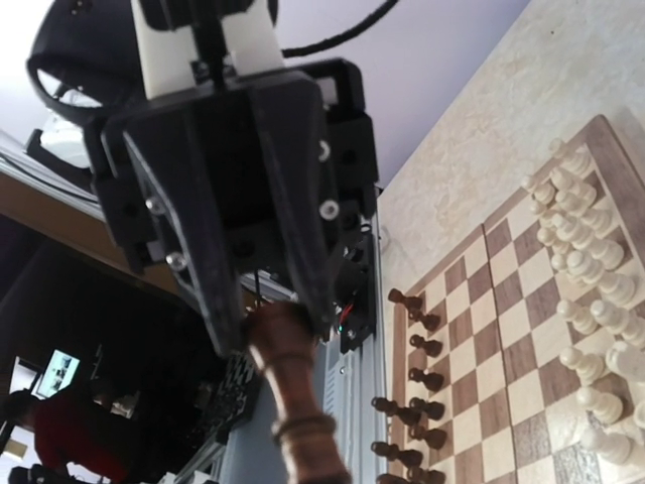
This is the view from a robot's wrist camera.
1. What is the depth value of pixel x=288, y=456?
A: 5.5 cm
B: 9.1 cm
B
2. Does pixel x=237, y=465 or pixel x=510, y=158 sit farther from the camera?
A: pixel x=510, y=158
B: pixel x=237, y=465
B
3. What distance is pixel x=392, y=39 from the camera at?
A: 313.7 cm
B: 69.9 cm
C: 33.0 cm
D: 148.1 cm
B
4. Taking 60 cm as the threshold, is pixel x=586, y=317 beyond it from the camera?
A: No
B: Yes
A
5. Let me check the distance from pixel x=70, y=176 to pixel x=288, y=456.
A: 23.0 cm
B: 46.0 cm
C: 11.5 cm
B
